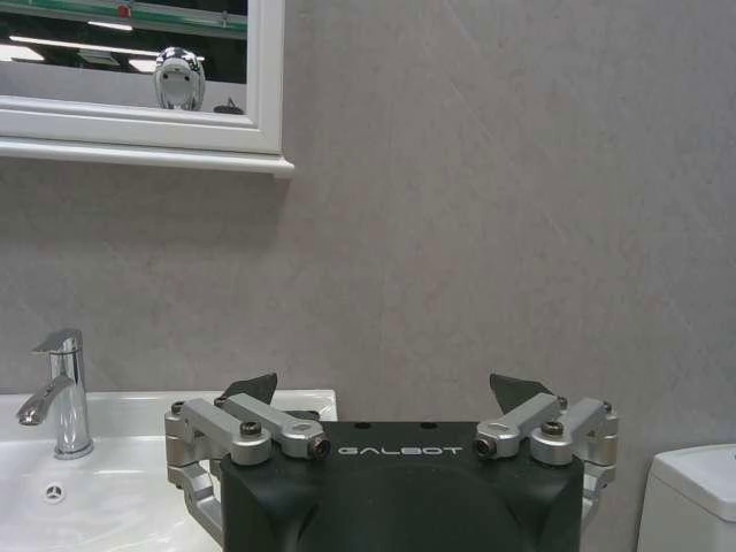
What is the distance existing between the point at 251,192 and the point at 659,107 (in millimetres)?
715

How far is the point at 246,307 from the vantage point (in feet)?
2.399

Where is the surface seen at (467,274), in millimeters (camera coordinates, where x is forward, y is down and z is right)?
(776, -7, 182)

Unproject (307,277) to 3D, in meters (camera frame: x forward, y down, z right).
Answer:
(0.737, -0.001, -0.089)

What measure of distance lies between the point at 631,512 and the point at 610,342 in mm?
369

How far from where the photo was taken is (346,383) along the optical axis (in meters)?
0.778

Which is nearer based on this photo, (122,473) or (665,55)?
(122,473)

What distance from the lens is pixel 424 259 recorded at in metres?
0.760

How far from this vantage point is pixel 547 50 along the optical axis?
73.3 cm

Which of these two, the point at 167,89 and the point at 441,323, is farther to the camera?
the point at 441,323

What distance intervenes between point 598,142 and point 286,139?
530mm

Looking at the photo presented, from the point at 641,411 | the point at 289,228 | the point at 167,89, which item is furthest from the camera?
the point at 641,411

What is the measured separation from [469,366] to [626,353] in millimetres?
310

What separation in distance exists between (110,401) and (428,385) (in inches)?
20.58

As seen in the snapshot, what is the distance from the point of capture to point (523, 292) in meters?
0.796

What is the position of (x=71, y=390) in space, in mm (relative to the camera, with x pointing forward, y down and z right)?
(632, 159, -411)

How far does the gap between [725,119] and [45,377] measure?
1233mm

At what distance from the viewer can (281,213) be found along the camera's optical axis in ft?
2.343

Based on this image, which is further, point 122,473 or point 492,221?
point 492,221

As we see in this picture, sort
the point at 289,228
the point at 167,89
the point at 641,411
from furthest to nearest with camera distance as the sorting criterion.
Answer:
1. the point at 641,411
2. the point at 289,228
3. the point at 167,89

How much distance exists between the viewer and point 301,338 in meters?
0.753

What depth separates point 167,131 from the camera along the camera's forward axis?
576 mm

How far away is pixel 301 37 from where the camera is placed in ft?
2.216
